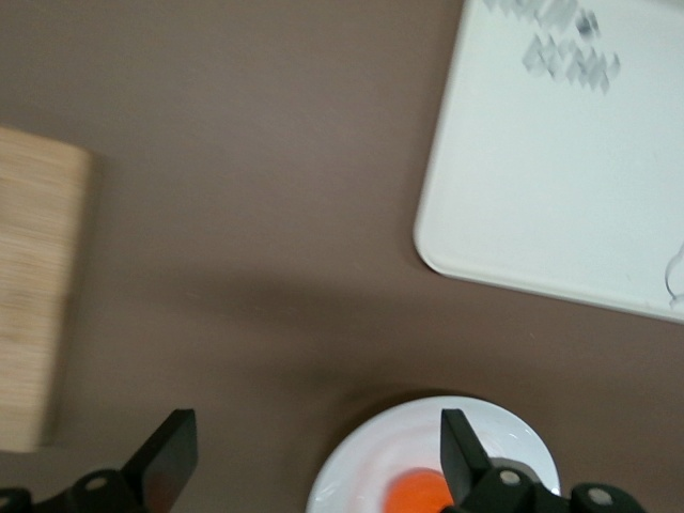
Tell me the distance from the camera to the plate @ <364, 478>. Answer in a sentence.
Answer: Its depth is about 37 centimetres.
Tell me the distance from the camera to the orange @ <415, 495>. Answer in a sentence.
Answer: Its depth is about 36 centimetres.
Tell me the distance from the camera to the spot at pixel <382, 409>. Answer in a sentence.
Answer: Its depth is about 37 centimetres.
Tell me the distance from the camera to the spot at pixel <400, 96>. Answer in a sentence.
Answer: Its depth is about 33 centimetres.
